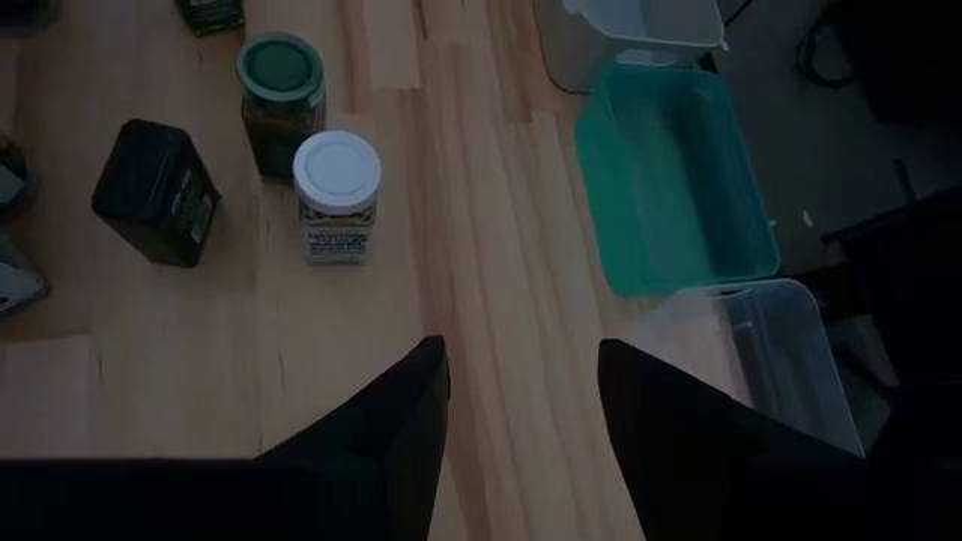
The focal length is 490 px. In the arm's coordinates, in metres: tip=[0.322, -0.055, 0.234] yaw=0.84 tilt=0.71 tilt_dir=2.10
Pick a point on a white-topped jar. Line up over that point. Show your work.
White-topped jar: pixel (335, 158)
Spot straight below the gripper: (407, 407)
Gap right in the image: about -0.056 m
Gap up in the image: about 0.121 m
Image right, in the arm's axes = (cos(yaw), sin(yaw)) = (cos(0.84), sin(0.84)) = (0.667, 0.745)
Image up, in the arm's axes = (-sin(yaw), cos(yaw)) = (-0.745, 0.667)
Move = gap right * image right + gap up * image up = -0.056 * (0.667, 0.745) + 0.121 * (-0.745, 0.667) = (-0.127, 0.039) m
Target = tip + move = (0.322, -0.055) + (-0.127, 0.039) = (0.195, -0.016) m
Distance to move = sqrt((-0.127)^2 + 0.039^2) = 0.133 m
Lined up before the move (within 0.02 m)? 0.133 >= 0.02, so no
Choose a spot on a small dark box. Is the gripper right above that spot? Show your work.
Small dark box: pixel (155, 200)
Spot straight below the gripper: (407, 407)
Gap right in the image: about -0.144 m
Gap up in the image: about 0.096 m
Image right, in the arm's axes = (cos(yaw), sin(yaw)) = (cos(0.84), sin(0.84)) = (0.667, 0.745)
Image up, in the arm's axes = (-sin(yaw), cos(yaw)) = (-0.745, 0.667)
Move = gap right * image right + gap up * image up = -0.144 * (0.667, 0.745) + 0.096 * (-0.745, 0.667) = (-0.168, -0.043) m
Target = tip + move = (0.322, -0.055) + (-0.168, -0.043) = (0.154, -0.098) m
Distance to move = sqrt((-0.168)^2 + (-0.043)^2) = 0.173 m
Lined up (within 0.02 m)? 0.173 >= 0.02, so no
